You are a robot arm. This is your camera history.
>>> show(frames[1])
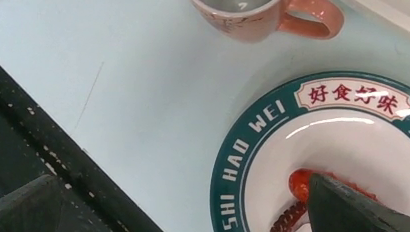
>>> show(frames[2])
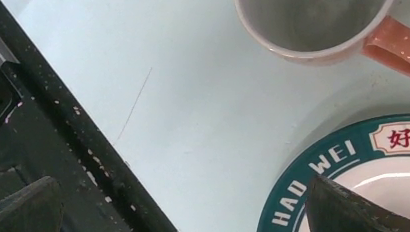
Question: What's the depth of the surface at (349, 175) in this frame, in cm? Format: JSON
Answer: {"value_cm": 29.7}

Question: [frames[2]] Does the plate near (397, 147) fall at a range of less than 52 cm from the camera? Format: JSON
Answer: {"value": true}

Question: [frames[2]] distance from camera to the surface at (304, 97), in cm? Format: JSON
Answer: {"value_cm": 32.0}

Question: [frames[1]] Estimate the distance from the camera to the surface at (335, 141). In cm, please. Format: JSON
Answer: {"value_cm": 35.1}

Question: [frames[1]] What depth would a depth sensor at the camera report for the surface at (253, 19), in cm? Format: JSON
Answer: {"value_cm": 28.7}

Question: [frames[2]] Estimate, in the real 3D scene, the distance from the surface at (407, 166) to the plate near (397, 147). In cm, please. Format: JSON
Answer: {"value_cm": 1.4}

